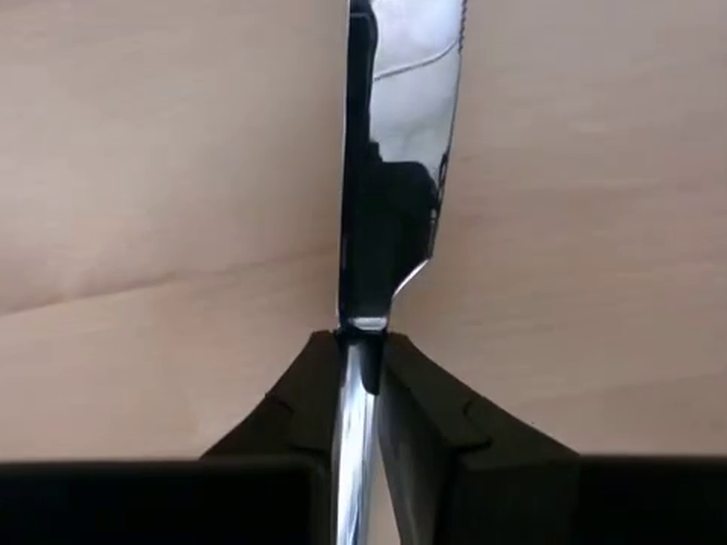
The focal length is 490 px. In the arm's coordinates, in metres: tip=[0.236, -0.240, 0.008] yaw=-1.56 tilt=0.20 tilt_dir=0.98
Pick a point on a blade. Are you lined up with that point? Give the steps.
Blade: pixel (356, 336)
Going straight down, the gripper lands at: (363, 334)
Gap right in the picture ≈ 0.000 m
Gap up in the picture ≈ 0.007 m
Picture right, in the arm's axes = (cos(yaw), sin(yaw)) = (cos(-1.56), sin(-1.56)) = (0.011, -1.000)
Picture up, in the arm's axes = (-sin(yaw), cos(yaw)) = (1.000, 0.011)
Move = gap right * picture right + gap up * picture up = 0.000 * (0.011, -1.000) + 0.007 * (1.000, 0.011) = (0.007, 0.000) m
New position = tip + move = (0.236, -0.240) + (0.007, 0.000) = (0.243, -0.240) m
Distance to move = sqrt(0.007^2 + 0.000^2) = 0.007 m
Lined up (within 0.02 m)? 0.007 < 0.02, so yes
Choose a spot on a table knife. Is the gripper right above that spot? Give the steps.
Table knife: pixel (402, 152)
Going straight down, the gripper lands at: (363, 334)
Gap right in the picture ≈ 0.007 m
Gap up in the picture ≈ 0.044 m
Picture right, in the arm's axes = (cos(yaw), sin(yaw)) = (cos(-1.56), sin(-1.56)) = (0.011, -1.000)
Picture up, in the arm's axes = (-sin(yaw), cos(yaw)) = (1.000, 0.011)
Move = gap right * picture right + gap up * picture up = 0.007 * (0.011, -1.000) + 0.044 * (1.000, 0.011) = (0.044, -0.007) m
New position = tip + move = (0.236, -0.240) + (0.044, -0.007) = (0.280, -0.247) m
Distance to move = sqrt(0.044^2 + (-0.007)^2) = 0.045 m
Lined up (within 0.02 m)? 0.045 >= 0.02, so no
